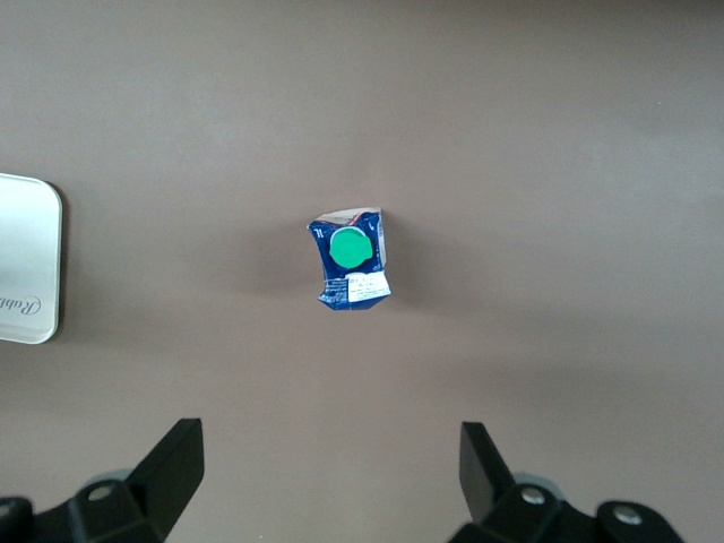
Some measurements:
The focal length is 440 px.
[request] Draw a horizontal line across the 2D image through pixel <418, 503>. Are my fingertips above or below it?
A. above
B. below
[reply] A
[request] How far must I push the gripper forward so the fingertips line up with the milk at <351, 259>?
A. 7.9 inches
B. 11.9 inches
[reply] A
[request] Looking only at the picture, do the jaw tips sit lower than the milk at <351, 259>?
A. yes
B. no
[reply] A
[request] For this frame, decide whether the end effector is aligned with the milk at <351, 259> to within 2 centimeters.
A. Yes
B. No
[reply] B
